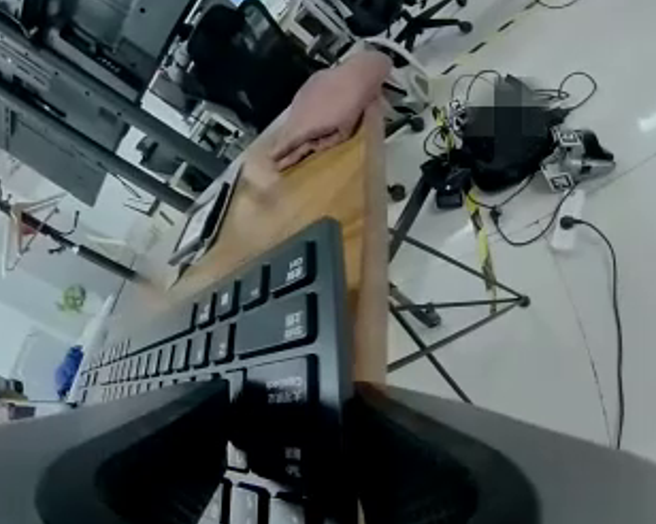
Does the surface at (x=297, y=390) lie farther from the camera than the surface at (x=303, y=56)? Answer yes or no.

No.

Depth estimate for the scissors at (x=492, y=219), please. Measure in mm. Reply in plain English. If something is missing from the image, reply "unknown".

unknown

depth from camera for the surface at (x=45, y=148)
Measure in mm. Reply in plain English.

It's roughly 823 mm from the lens.

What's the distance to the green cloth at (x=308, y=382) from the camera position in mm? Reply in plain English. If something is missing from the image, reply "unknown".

unknown

